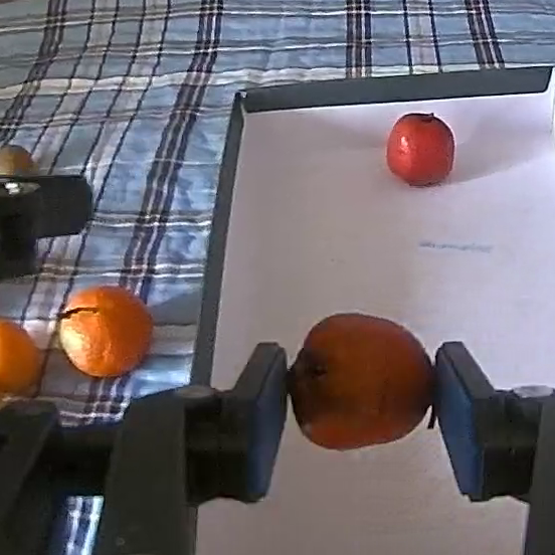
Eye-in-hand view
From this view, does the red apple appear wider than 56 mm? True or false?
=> False.
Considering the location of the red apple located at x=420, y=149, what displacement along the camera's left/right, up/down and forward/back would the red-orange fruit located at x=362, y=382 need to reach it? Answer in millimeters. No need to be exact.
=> Right: 30 mm, up: 50 mm, forward: 227 mm.
